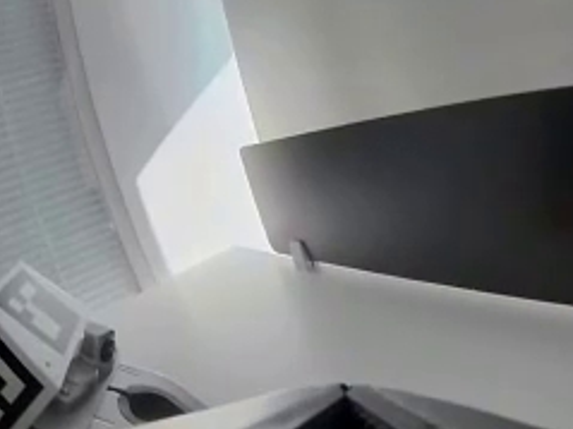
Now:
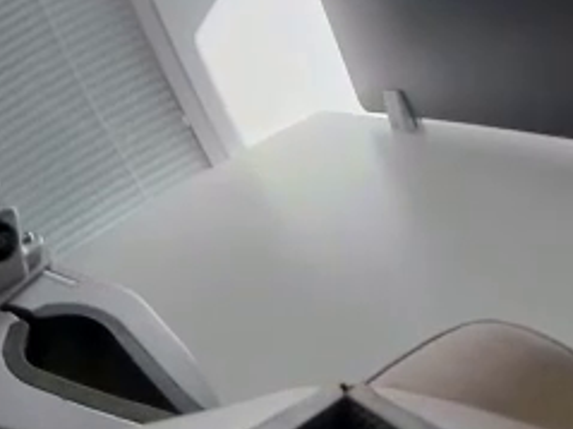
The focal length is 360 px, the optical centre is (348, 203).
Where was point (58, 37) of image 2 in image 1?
[18, 162]
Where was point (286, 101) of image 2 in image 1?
[208, 236]
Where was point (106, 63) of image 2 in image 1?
[58, 192]
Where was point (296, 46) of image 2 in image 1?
[218, 191]
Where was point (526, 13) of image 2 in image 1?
[382, 204]
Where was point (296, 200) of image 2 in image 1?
[226, 323]
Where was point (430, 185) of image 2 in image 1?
[324, 312]
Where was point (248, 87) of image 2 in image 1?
[177, 223]
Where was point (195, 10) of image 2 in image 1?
[138, 156]
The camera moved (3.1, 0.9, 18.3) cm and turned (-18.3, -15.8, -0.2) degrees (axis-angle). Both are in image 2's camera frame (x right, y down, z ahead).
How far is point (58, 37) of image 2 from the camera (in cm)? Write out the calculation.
In image 1: (18, 162)
Lens distortion: too large to triangulate
Depth ~ 55.2 cm
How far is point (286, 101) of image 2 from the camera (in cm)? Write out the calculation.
In image 1: (208, 236)
Lens distortion: too large to triangulate
Depth ~ 78.8 cm
